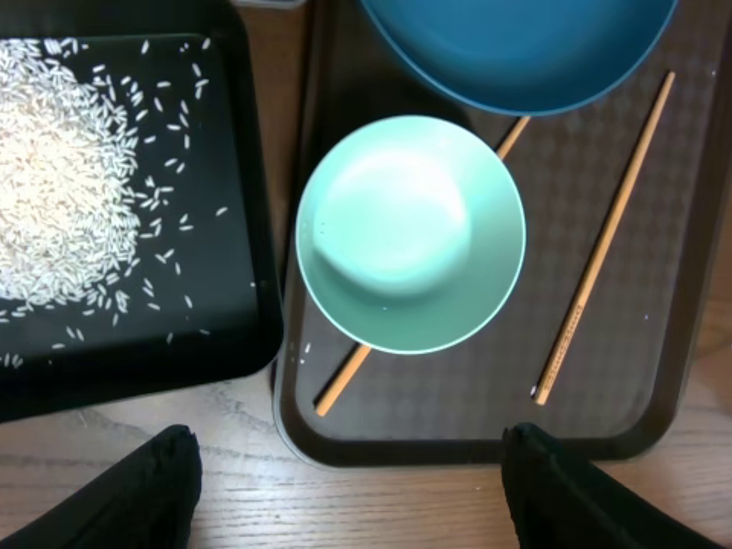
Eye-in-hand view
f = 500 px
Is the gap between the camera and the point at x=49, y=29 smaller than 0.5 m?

yes

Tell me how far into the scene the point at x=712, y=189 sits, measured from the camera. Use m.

0.367 m

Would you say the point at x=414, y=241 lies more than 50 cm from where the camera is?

no

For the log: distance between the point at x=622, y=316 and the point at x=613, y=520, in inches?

13.3 in

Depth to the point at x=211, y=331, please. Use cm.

27.7 cm

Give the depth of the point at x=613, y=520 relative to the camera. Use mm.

62 mm

